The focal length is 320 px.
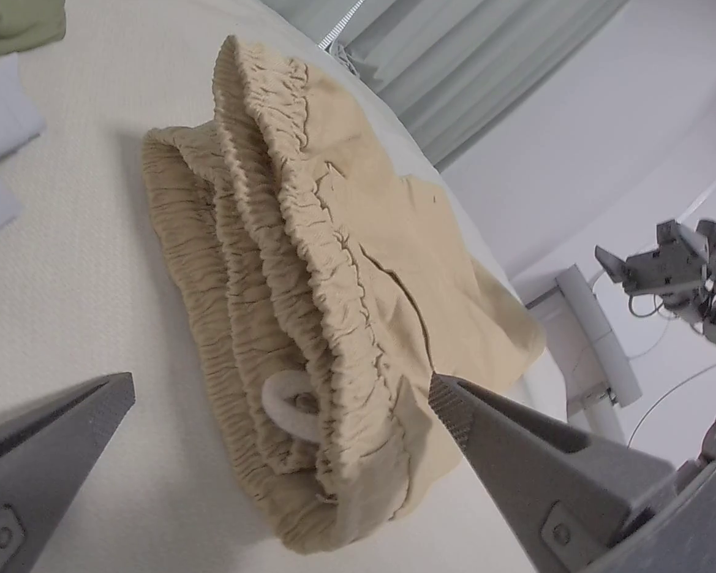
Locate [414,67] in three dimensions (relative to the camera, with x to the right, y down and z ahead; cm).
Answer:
(33.3, -105.1, 136.3)

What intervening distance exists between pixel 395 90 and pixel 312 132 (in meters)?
1.672

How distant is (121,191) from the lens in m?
0.091

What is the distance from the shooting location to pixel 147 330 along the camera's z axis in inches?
3.21

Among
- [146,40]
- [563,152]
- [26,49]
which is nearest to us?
[26,49]

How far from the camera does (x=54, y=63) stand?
0.077m

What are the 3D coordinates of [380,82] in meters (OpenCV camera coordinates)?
(0.153, -0.964, 1.354)

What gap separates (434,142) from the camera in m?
1.799

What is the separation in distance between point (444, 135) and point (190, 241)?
1999 millimetres

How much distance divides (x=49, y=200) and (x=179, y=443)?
85mm

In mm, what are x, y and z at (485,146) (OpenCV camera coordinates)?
(898, -896, 2006)

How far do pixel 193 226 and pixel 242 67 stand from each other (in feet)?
0.188

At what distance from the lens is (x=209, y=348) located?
0.093 metres

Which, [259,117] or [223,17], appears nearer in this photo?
[259,117]

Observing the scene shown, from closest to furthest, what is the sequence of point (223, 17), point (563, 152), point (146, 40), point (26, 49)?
point (26, 49)
point (146, 40)
point (223, 17)
point (563, 152)

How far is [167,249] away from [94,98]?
0.085 metres

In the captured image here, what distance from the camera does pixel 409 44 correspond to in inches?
47.17

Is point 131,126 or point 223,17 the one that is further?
point 223,17

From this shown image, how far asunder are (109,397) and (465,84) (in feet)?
6.346

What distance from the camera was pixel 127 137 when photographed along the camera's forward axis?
0.101 metres

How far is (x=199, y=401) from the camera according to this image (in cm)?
8.6

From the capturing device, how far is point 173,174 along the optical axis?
0.332ft

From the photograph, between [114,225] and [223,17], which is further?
[223,17]
